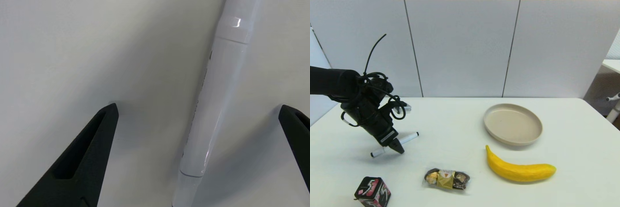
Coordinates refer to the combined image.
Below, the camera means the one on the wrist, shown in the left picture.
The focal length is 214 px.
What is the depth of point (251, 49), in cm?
11.4
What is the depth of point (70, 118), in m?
0.13
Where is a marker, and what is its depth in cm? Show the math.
Location: (210, 109)
Edges: (197, 100), (227, 108)
Apparent size = sqrt((227 - 197)^2 + (108 - 100)^2) = 31 px
Physical size: about 1.7 cm
Depth = focal length * physical size / apparent size = 214 * 1.7 / 31 = 11.7 cm
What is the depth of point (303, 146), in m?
0.10
